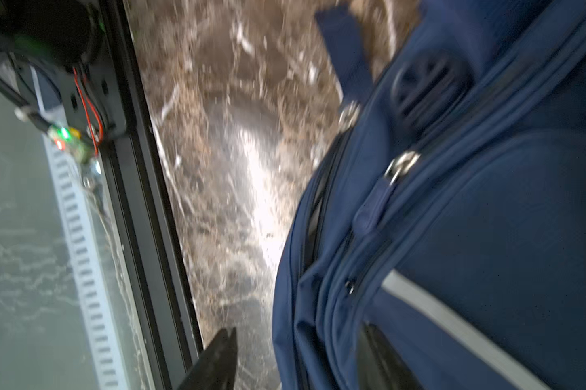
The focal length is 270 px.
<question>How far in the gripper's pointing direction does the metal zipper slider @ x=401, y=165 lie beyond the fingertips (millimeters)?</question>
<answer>61 mm</answer>
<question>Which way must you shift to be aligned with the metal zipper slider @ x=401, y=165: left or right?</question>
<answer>right</answer>
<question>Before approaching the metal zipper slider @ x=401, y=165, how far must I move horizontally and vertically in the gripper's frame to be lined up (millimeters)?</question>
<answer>right: 50 mm; up: 37 mm</answer>
